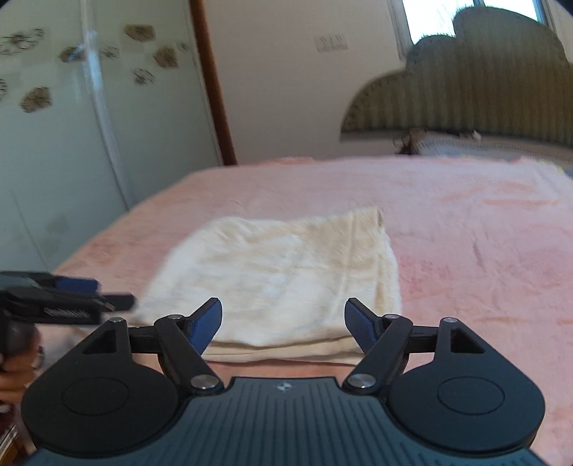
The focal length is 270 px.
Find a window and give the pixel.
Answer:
[440,14]

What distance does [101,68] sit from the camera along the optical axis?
0.785m

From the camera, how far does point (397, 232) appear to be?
383mm

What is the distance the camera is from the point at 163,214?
0.614m

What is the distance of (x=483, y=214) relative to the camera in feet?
1.210

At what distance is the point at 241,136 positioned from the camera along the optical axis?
5.531 ft

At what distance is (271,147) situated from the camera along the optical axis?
165.7cm

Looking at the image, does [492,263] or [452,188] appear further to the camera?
[452,188]

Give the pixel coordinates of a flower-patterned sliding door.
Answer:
[53,125]

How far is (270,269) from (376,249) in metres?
0.123

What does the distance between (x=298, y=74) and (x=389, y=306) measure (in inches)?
60.26

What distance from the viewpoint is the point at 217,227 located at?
15.55 inches

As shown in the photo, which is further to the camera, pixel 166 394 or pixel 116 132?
pixel 116 132

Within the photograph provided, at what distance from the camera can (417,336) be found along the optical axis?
0.084 metres

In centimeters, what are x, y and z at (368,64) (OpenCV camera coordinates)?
(45.2, -98.0, 117.8)

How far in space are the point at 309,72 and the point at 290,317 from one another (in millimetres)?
1515

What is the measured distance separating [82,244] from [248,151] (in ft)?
4.021

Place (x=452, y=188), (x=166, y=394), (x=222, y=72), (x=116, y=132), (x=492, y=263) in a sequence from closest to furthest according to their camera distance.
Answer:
(x=166, y=394) → (x=492, y=263) → (x=452, y=188) → (x=116, y=132) → (x=222, y=72)

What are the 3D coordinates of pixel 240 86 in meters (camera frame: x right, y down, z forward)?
(-0.297, -1.011, 1.499)
